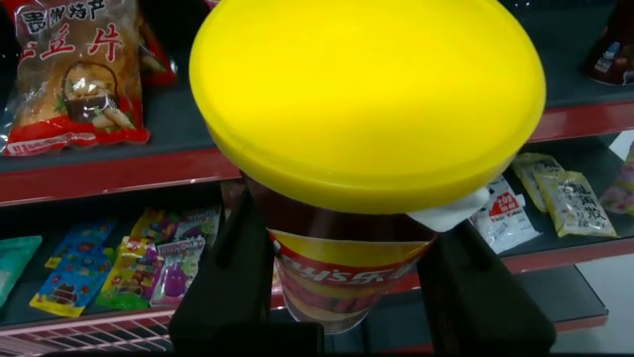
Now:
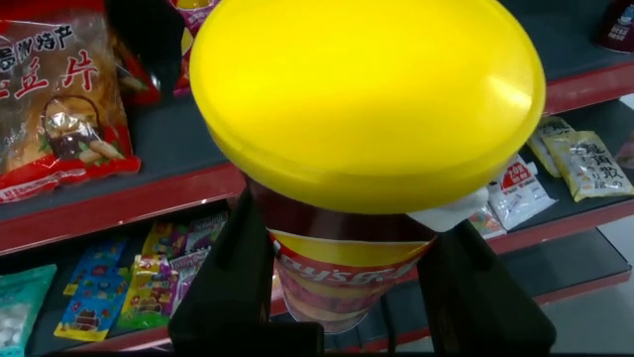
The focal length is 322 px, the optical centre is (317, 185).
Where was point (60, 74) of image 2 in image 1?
[87, 42]
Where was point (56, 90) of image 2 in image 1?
[81, 56]
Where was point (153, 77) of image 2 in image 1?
[171, 61]
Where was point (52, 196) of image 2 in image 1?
[59, 156]
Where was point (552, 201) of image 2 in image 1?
[536, 234]
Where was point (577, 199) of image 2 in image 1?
[560, 235]
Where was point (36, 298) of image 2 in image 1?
[16, 267]
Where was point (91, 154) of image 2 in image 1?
[104, 120]
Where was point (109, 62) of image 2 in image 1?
[133, 39]
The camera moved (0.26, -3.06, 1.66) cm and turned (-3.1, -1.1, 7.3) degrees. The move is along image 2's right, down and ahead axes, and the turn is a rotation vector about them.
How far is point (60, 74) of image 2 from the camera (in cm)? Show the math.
Match in image 1: (87, 42)
Lens distortion: small
With the camera's turn undone = (87, 42) rotated by (3.1, 1.1, -7.3) degrees = (74, 54)
Parallax in y = 54 − 74 = -20 px
Pixels from centre = 54 − 185 = -131 px
Depth = (focal length × move down − pixels from centre × move ahead) ÷ parallax = (322 × (-3.06) − (-131) × 1.66) ÷ (-20) = (-985.32 − (-217.46)) ÷ (-20) = -767.86 ÷ (-20) = 38.4 cm
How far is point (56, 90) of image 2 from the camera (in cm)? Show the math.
Match in image 1: (81, 56)
Lens distortion: small
With the camera's turn undone = (81, 56) rotated by (3.1, 1.1, -7.3) degrees = (70, 69)
Parallax in y = 69 − 90 = -21 px
Pixels from centre = 69 − 185 = -116 px
Depth = (focal length × move down − pixels from centre × move ahead) ÷ parallax = (322 × (-3.06) − (-116) × 1.66) ÷ (-21) = (-985.32 − (-192.56)) ÷ (-21) = -792.76 ÷ (-21) = 37.8 cm
